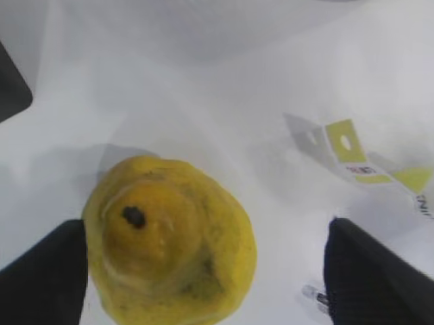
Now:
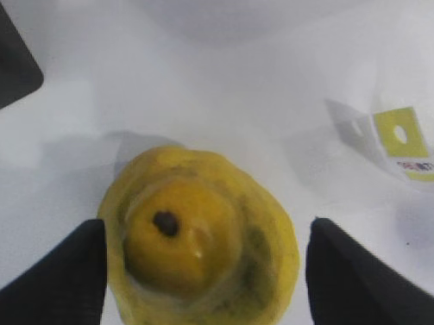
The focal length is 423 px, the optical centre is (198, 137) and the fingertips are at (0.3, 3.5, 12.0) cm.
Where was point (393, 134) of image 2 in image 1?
[340, 142]
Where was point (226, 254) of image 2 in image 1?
[187, 244]
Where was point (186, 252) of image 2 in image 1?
[151, 241]
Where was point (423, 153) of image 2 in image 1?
[362, 158]
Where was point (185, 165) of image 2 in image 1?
[155, 172]
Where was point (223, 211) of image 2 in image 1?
[184, 208]
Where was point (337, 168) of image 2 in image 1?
[295, 173]
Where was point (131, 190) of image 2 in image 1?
[109, 192]
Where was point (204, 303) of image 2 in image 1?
[170, 286]
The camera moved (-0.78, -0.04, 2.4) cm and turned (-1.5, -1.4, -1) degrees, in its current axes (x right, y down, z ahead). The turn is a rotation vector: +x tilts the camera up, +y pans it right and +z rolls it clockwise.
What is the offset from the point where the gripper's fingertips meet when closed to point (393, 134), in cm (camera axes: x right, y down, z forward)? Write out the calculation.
In image 1: (340, 142)
Lens distortion: small
With the camera's turn undone = (340, 142) rotated by (1.5, 1.4, 1) degrees = (352, 134)
Parallax in x = 352 − 393 = -41 px
Pixels from centre = 352 − 198 = 154 px
Depth = (focal length × move right − pixels from centre × move ahead) / parallax = (423 × (-0.78) − 154 × 2.4) / (-41) = (-329.94 − 369.6) / (-41) = -699.54 / (-41) = 17.1 cm
Right of the camera = (x − centre x) × depth / focal length = (393 − 198) × 17.1 / 423 = 7.9 cm
Down from the camera = (y − centre y) × depth / focal length = (134 − 137) × 17.1 / 423 = -0.1 cm
Offset = (right, down, depth) − fingertips = (7.9, -0.1, 17.1) − (0.3, 3.5, 12.0) = (7.6, -3.6, 5.1) cm
If I closed now, would that point be between the fingertips? no
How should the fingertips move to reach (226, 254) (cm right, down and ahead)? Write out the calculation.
In image 1: (187, 244)
Lens distortion: small
With the camera's turn undone = (187, 244) rotated by (1.5, 1.4, 1) degrees = (196, 232)
Parallax in x = 196 − 226 = -30 px
Pixels from centre = 196 − 198 = -2 px
Depth = (focal length × move right − pixels from centre × move ahead) / parallax = (423 × (-0.78) − (-2) × 2.4) / (-30) = (-329.94 − (-4.8)) / (-30) = -325.14 / (-30) = 10.8 cm
Right of the camera = (x − centre x) × depth / focal length = (226 − 198) × 10.8 / 423 = 0.7 cm
Down from the camera = (y − centre y) × depth / focal length = (254 − 137) × 10.8 / 423 = 3.0 cm
Offset = (right, down, depth) − fingertips = (0.7, 3.0, 10.8) − (0.3, 3.5, 12.0) = (0.4, -0.5, -1.2) cm
If I closed now, would that point be between the fingertips? yes
